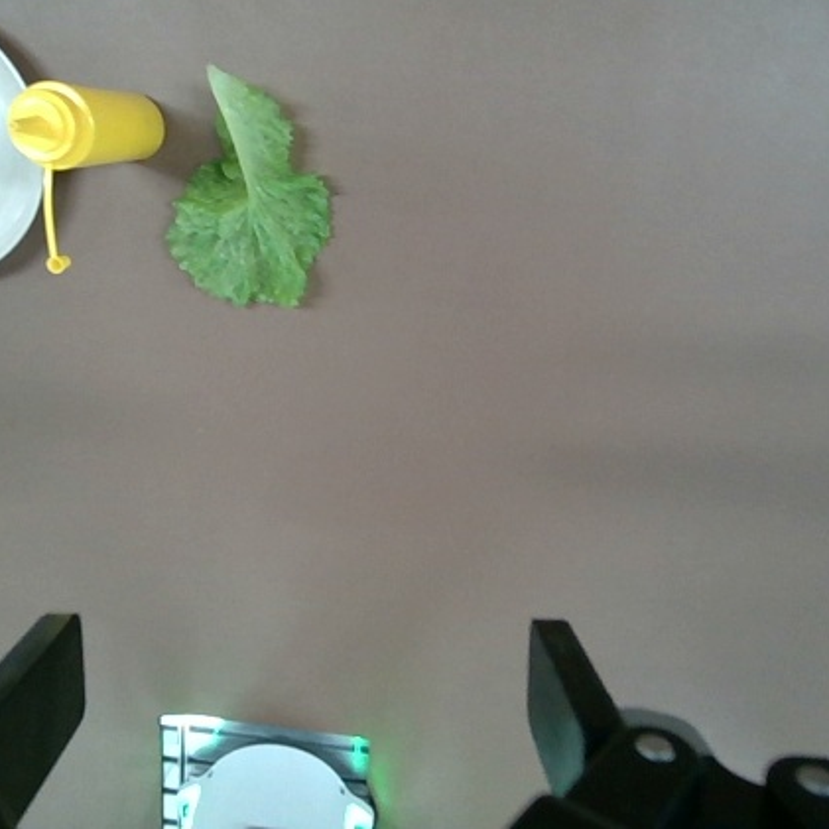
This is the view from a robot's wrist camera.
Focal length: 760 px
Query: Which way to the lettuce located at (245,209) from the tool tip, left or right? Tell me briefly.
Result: The lettuce located at (245,209)? left.
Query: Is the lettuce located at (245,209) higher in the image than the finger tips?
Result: Yes.
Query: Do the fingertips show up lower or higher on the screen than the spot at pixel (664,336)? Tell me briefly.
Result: In the camera image, the fingertips appear lower than the spot at pixel (664,336).
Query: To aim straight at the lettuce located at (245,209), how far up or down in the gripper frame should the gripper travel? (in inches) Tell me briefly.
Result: The lettuce located at (245,209) is 4.8 inches up.
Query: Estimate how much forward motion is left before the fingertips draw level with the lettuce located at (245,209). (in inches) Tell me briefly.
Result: 15.8 inches.
